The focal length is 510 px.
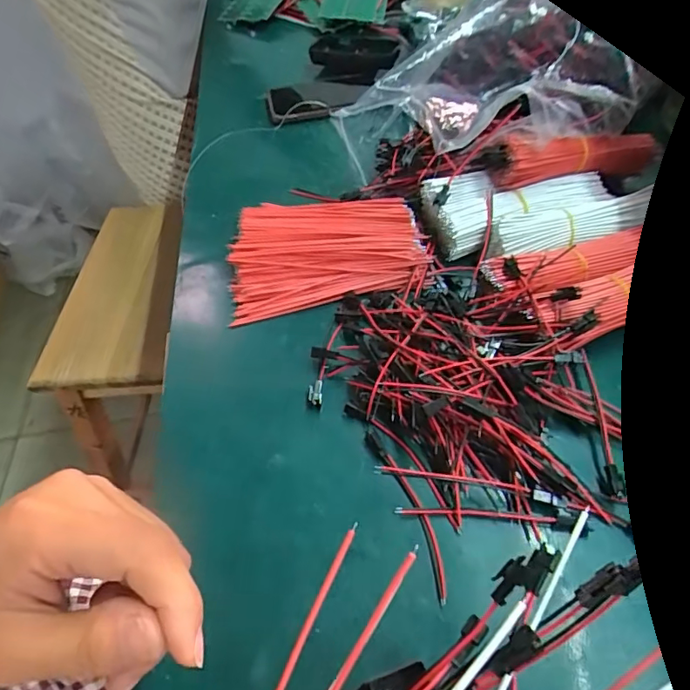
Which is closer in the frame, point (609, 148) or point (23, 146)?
point (609, 148)

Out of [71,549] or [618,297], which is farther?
[618,297]

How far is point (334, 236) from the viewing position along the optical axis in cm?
40.6

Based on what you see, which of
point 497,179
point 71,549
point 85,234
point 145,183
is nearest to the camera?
point 71,549

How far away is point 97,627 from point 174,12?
812 mm

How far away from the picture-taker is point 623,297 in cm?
33.2

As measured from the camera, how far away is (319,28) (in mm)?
662

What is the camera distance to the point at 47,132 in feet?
4.191

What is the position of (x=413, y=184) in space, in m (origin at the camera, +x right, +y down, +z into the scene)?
(0.058, -0.137, 0.435)

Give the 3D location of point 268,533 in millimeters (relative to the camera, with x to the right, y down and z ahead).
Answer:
(-42, 104, 281)

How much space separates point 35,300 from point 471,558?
1508 mm

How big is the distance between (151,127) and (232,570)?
2.476 feet

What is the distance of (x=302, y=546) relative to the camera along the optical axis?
0.901 ft

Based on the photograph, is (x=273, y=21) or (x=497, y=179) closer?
(x=497, y=179)

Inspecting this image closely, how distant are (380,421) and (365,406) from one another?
0.042 feet

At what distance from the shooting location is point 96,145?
4.100 feet

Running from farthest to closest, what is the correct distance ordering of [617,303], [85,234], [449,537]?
[85,234] → [617,303] → [449,537]

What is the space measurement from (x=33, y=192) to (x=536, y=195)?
4.655ft

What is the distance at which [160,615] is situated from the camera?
0.166 meters

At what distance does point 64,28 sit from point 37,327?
3.076 feet

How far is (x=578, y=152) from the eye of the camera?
1.307 ft

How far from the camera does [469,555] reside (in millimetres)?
267

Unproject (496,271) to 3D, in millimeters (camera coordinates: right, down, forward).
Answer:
(106, -52, 358)
